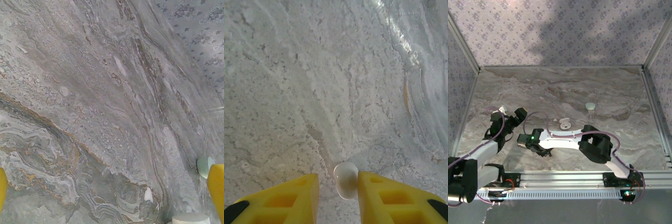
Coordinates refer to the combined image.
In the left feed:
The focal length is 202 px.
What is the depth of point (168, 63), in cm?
43.2
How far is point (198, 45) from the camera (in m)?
0.61
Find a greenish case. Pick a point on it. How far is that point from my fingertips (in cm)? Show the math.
Where the fingertips would meet: pixel (105, 176), depth ≈ 9.3 cm
Greenish case: pixel (203, 166), depth ≈ 40.6 cm
Forward = object depth − fingertip depth = 40.6 − 9.3 = 31.3 cm
Right of the fingertips ≈ 20.3 cm
Down from the fingertips ≈ 9.8 cm
Straight-line distance = √(forward² + right² + down²) = √(31.3² + 20.3² + 9.8²) = 38.6 cm
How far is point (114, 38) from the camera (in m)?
0.29
